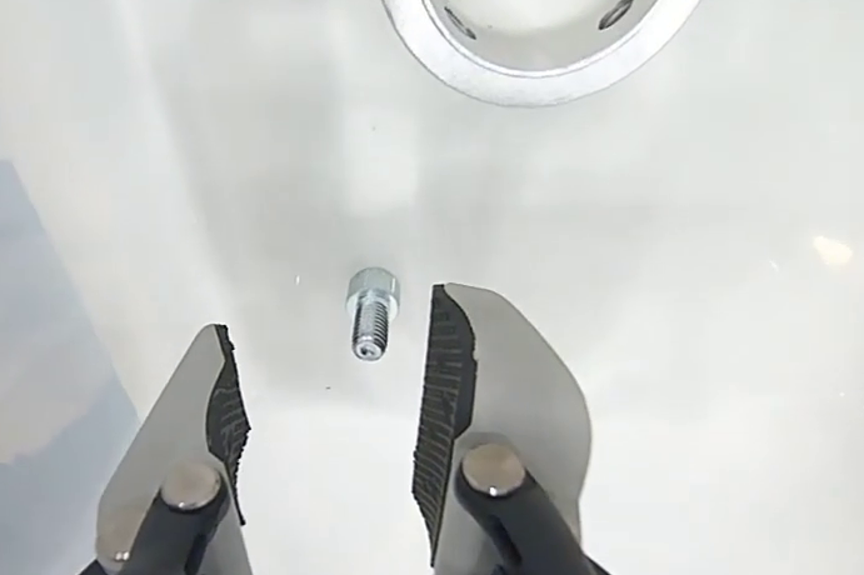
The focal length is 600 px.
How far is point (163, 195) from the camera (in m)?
0.128
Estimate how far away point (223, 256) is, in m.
0.138
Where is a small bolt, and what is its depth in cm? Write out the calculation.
Location: (369, 313)
Edge pixels: (362, 360), (378, 267)
Span in the image = √((378 − 362)² + (360 − 267)²) = 94 px
Actual span ≈ 2.2 cm
Depth = focal length × actual span ÷ span in the image = 600 × 2.2 ÷ 94 = 14.0 cm
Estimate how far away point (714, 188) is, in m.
0.116
